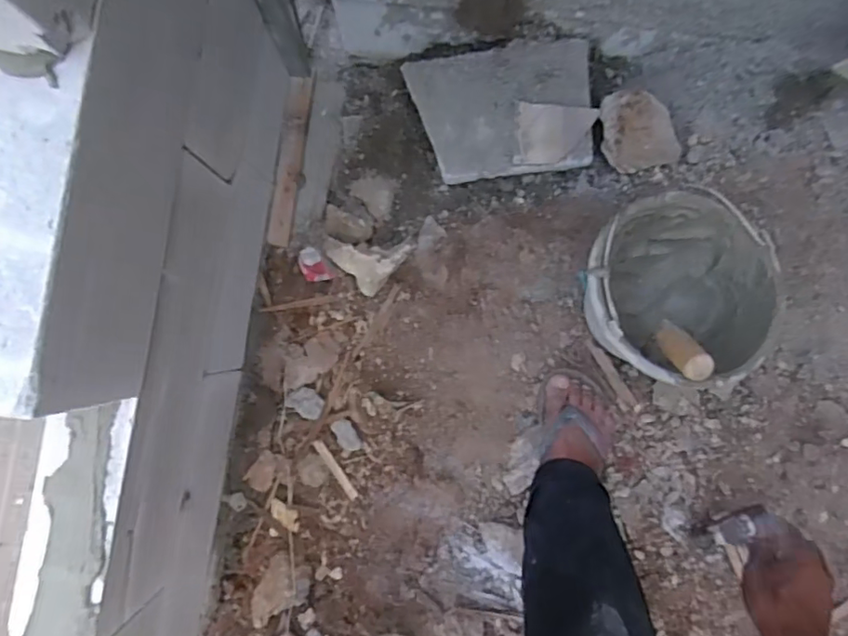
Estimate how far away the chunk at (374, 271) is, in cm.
106.9
